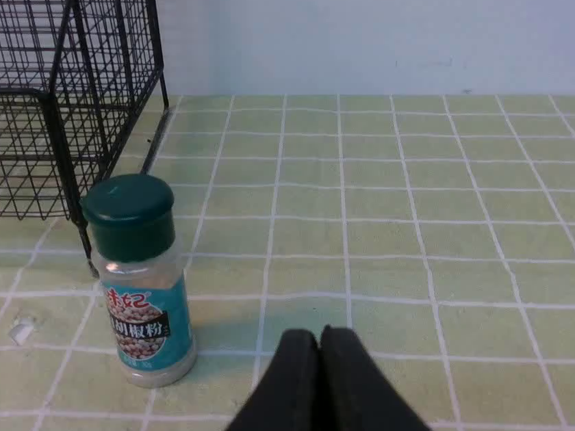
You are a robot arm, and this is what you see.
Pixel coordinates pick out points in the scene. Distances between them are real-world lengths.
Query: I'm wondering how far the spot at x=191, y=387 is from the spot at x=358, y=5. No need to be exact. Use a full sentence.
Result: As the crow flies, the spot at x=358, y=5 to the spot at x=191, y=387 is 14 in.
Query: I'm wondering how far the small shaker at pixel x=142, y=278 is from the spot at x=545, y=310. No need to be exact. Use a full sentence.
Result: As the crow flies, the spot at x=545, y=310 to the small shaker at pixel x=142, y=278 is 9 in.
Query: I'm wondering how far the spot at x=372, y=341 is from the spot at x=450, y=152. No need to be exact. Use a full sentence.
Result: As the crow flies, the spot at x=450, y=152 to the spot at x=372, y=341 is 9 in.
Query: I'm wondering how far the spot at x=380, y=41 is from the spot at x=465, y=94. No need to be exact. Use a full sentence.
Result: As the crow flies, the spot at x=465, y=94 to the spot at x=380, y=41 is 4 in.
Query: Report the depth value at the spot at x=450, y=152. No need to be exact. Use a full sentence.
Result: Seen from the camera, the spot at x=450, y=152 lies at a depth of 19 in.
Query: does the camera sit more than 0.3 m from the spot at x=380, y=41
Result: yes
